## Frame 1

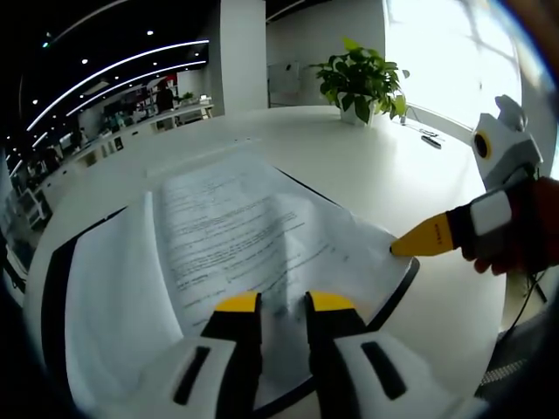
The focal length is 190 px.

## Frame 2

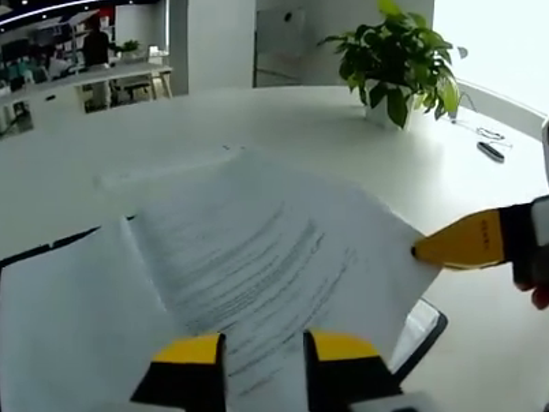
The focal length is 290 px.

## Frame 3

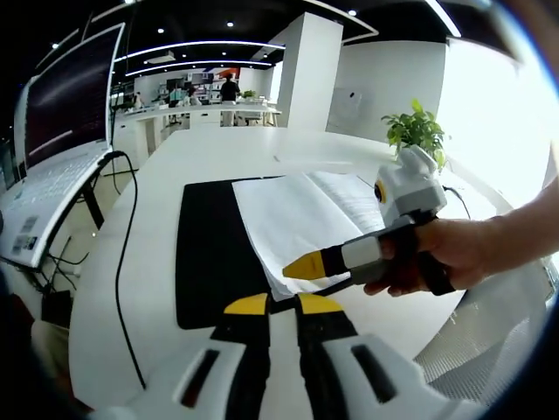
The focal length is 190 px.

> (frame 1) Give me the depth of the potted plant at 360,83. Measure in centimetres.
It's about 48.4 cm away.
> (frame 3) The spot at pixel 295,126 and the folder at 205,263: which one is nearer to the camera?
I'd say the folder at 205,263.
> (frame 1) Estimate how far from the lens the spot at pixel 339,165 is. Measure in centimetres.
31.0 cm, roughly.
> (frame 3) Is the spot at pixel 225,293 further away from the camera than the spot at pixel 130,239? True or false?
False.
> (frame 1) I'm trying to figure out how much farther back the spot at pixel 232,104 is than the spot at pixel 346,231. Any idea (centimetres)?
That's about 219.8 cm.
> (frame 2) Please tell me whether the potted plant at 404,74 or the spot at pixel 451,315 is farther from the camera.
It's the potted plant at 404,74.
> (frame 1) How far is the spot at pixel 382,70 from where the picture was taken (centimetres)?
Looks like 45.4 cm.
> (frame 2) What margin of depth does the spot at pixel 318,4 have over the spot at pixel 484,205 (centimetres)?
I'd say 212.3 cm.
